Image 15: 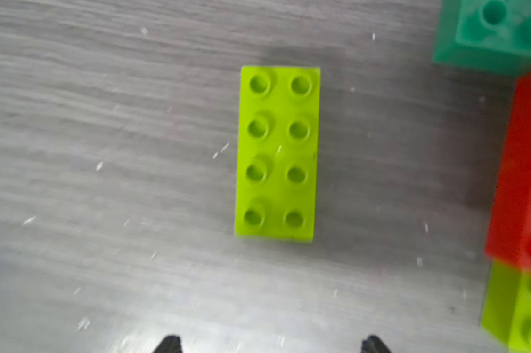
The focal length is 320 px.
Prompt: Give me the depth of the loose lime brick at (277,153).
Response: about 0.128 metres

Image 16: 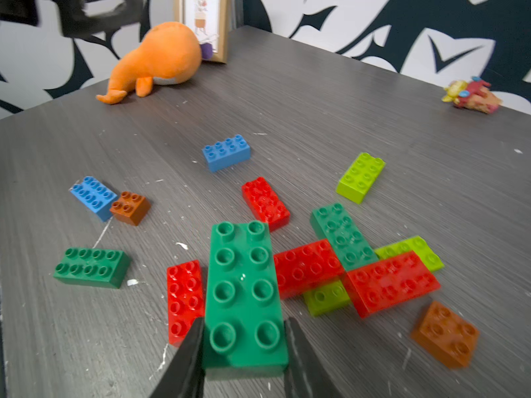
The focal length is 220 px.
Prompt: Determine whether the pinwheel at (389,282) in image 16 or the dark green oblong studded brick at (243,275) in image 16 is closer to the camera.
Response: the dark green oblong studded brick

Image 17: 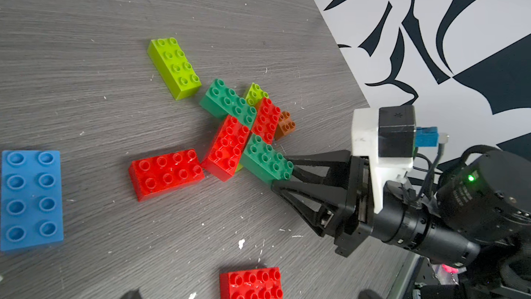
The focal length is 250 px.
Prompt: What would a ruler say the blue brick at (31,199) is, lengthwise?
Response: about 0.063 metres

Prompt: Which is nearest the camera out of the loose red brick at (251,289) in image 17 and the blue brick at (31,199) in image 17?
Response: the blue brick

